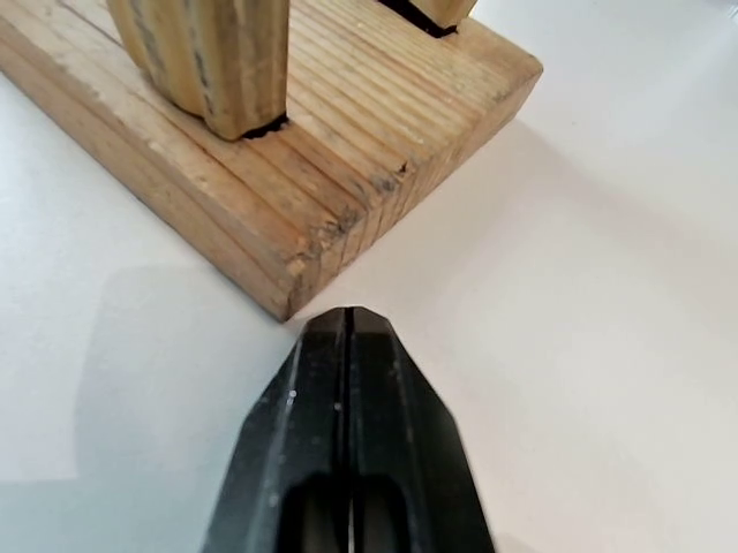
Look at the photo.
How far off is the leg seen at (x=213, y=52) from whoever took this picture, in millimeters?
73 mm
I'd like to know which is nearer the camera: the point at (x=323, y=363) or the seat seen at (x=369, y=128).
the point at (x=323, y=363)
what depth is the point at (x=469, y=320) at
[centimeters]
10.8 cm
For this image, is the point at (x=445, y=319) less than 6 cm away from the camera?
no
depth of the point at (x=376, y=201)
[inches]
3.6 in
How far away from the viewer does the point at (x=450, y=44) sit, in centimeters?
14.0 cm
